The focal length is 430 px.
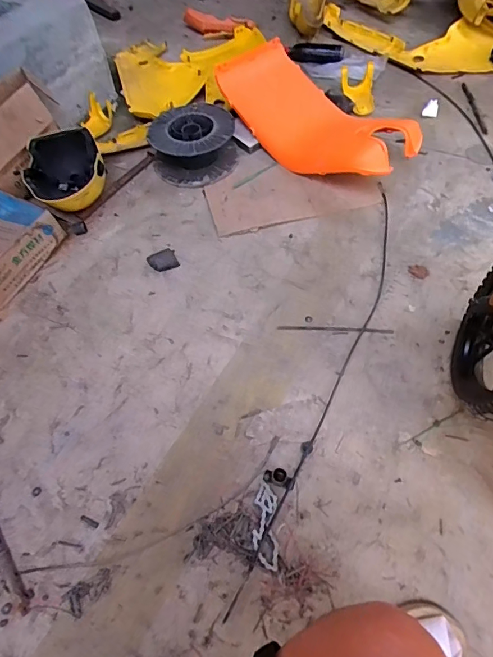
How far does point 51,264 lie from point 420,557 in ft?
3.726

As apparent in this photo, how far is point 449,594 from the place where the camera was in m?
0.760

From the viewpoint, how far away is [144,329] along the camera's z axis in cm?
108.6

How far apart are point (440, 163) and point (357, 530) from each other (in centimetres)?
116.0

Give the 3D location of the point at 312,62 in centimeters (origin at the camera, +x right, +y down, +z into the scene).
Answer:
(26.5, -106.8, 172.9)

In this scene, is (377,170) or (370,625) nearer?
(370,625)

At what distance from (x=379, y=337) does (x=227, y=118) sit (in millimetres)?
865

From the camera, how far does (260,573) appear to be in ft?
2.551

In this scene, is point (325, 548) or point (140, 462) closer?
point (325, 548)

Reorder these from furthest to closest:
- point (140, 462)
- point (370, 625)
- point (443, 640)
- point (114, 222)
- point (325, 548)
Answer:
point (114, 222) → point (140, 462) → point (325, 548) → point (443, 640) → point (370, 625)

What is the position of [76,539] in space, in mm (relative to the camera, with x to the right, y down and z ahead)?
(-323, 400, 816)

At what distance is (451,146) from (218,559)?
4.681 ft

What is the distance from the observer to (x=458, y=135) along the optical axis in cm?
146.4

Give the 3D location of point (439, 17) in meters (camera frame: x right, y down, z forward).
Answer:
(0.944, -1.516, 2.100)

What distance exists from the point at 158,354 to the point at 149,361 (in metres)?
0.027

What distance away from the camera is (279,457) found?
2.928ft

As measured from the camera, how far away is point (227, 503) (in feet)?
2.771

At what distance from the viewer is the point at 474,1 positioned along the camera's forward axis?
5.734 feet

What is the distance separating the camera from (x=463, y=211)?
4.151ft

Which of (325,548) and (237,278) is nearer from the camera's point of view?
(325,548)

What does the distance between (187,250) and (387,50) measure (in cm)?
131.4

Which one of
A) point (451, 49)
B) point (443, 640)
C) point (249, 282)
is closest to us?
point (443, 640)

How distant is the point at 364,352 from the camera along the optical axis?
1024mm
